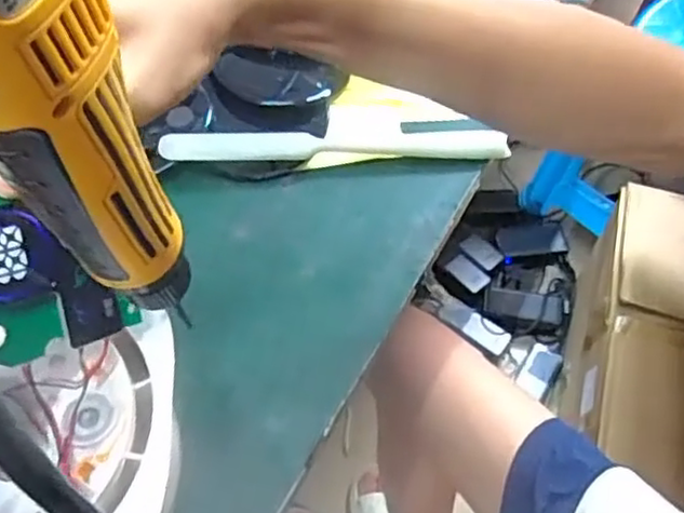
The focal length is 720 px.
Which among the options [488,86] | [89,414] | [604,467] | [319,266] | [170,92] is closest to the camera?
[170,92]

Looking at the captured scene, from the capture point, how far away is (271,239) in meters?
0.460

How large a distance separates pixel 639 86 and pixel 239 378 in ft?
0.834

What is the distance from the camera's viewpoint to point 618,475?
1.940 feet

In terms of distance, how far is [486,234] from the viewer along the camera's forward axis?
136.2 centimetres

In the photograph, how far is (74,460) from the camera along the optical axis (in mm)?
278

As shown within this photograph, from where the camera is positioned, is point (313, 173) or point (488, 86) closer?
point (488, 86)

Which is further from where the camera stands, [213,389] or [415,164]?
[415,164]

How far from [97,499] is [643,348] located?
84.4 cm

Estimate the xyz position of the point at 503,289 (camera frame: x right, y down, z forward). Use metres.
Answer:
(0.283, 0.056, 1.278)

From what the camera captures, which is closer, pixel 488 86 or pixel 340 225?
pixel 488 86

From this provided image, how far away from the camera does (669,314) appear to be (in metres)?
0.952

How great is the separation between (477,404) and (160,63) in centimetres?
47.7

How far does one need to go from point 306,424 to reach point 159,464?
0.379 ft

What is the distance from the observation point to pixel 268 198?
472mm

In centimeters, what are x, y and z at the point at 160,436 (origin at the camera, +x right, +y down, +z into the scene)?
(-7.3, 7.1, 29.1)

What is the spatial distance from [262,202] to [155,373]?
191mm

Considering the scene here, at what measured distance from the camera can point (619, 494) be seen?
22.73 inches

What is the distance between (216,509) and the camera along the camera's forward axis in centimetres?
36.2

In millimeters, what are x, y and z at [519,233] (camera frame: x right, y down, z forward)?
(334, -46, 1363)

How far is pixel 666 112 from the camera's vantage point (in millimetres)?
330

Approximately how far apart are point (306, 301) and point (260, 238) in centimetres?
5.4

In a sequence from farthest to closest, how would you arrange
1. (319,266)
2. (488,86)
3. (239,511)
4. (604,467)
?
(604,467) > (319,266) > (239,511) > (488,86)
